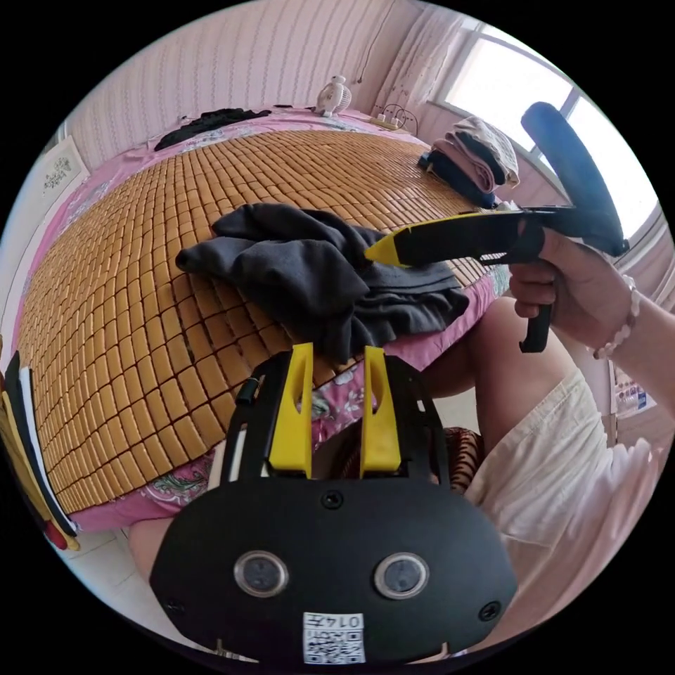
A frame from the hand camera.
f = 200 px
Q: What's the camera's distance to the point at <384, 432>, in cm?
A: 7.1
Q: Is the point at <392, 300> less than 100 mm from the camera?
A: no
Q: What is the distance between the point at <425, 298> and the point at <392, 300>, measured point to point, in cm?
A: 5.9
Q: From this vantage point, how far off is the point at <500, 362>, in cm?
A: 30.5
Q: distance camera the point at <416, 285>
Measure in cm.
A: 25.1
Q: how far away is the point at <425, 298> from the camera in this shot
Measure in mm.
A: 257
